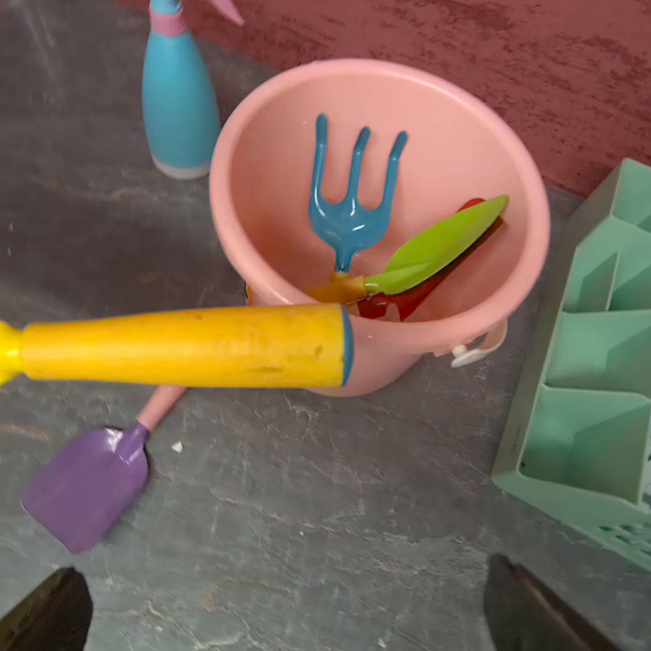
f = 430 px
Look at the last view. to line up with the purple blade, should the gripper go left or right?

Left.

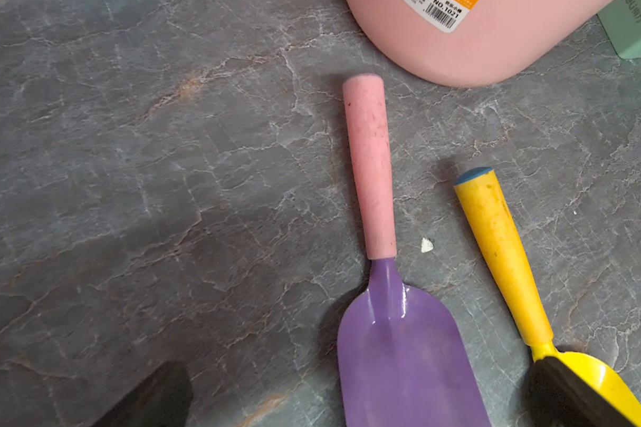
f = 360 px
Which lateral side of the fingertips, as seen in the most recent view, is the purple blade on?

Right.

